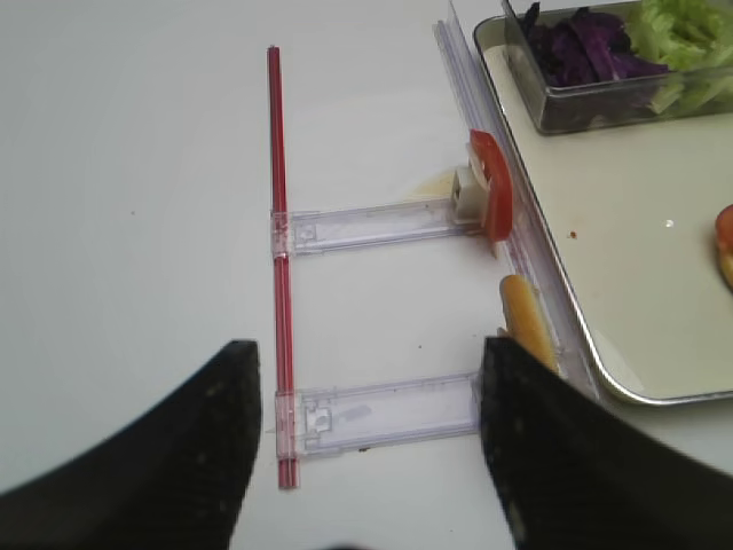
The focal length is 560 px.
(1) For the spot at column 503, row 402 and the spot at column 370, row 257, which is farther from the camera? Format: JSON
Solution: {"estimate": "spot at column 370, row 257"}
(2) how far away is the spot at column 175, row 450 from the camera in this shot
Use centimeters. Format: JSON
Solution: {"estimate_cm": 7.5}
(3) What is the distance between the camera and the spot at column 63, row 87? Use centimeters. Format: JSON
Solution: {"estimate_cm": 52.5}
